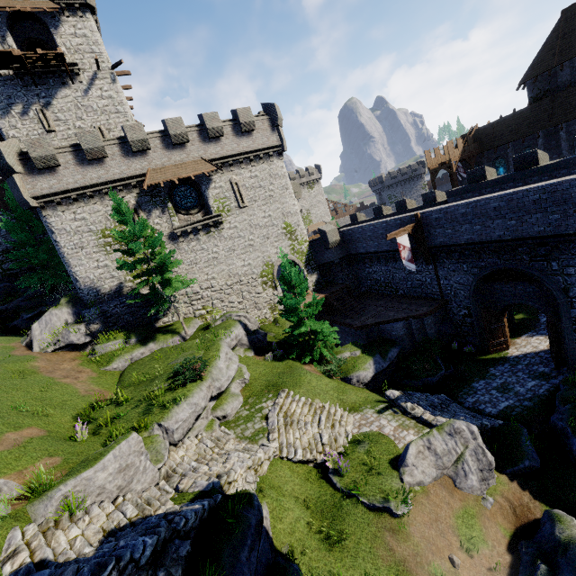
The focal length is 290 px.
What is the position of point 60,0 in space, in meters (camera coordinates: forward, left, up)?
(23.58, 18.60, 23.54)

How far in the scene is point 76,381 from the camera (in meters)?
16.1

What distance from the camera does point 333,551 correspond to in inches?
370

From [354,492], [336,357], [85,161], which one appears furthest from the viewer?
[85,161]

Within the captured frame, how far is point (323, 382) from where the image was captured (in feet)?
55.5

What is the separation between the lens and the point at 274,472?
11.4 m

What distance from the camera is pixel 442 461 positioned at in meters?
11.1

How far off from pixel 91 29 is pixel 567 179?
1435 inches

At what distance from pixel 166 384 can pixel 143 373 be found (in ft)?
9.79

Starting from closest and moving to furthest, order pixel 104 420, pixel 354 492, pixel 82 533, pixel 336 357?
pixel 82 533, pixel 354 492, pixel 104 420, pixel 336 357

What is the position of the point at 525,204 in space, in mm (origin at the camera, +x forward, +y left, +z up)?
(15297, -12596, 4422)

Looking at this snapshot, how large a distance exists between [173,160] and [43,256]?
45.7 feet

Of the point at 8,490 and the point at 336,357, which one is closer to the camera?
the point at 8,490

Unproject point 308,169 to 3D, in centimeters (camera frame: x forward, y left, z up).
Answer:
(6400, -450, 2630)

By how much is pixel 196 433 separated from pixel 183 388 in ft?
7.09

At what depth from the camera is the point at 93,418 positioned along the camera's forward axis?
12.9m

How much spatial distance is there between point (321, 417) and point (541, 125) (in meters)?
40.4

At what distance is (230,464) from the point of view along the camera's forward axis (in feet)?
35.1

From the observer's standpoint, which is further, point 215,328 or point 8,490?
point 215,328

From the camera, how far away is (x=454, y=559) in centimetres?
910

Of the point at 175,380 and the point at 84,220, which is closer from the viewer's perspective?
the point at 175,380

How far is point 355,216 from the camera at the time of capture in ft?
109

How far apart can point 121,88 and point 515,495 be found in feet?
127
